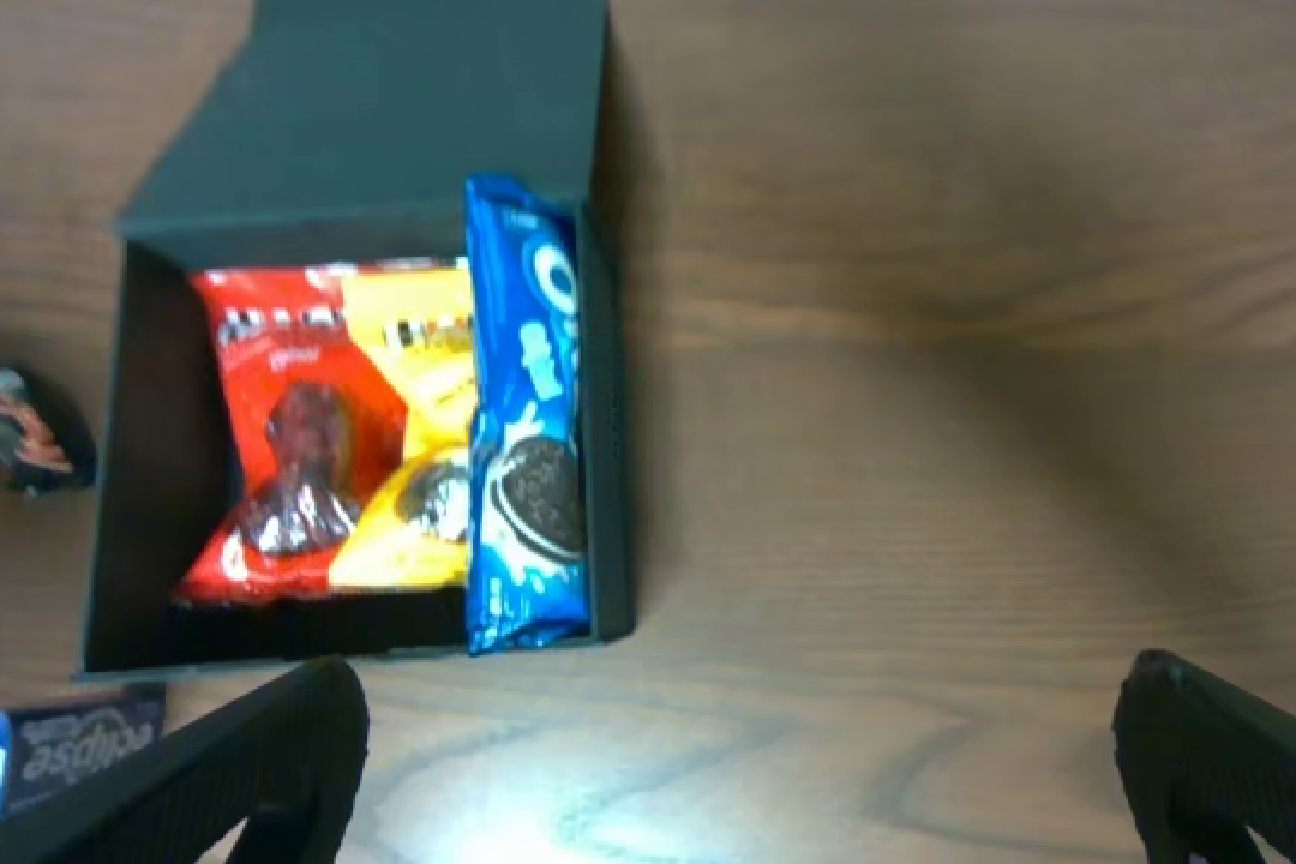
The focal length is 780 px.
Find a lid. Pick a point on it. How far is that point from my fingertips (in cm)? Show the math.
Where the fingertips would meet: pixel (733, 714), depth ≈ 9.5 cm
Lid: pixel (382, 97), depth ≈ 37.7 cm
Forward = object depth - fingertip depth = 37.7 - 9.5 = 28.2 cm
Right of the fingertips ≈ -17.1 cm
Down from the fingertips ≈ -19.6 cm
Total distance = √(forward² + right² + down²) = √(28.2² + (-17.1)² + (-19.6)²) = 38.4 cm
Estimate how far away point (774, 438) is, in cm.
38.1
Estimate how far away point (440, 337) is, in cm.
34.1
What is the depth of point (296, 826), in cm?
8.4
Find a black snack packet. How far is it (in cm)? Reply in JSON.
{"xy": [30, 428], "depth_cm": 36.6}
